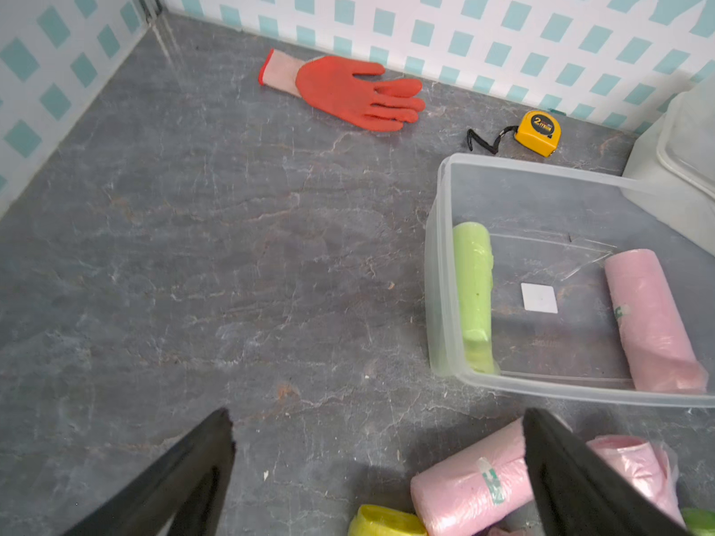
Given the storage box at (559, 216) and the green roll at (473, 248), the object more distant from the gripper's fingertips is the storage box.
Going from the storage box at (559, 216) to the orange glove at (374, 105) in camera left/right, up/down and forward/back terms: 223 mm to the left, 152 mm up and 54 mm forward.
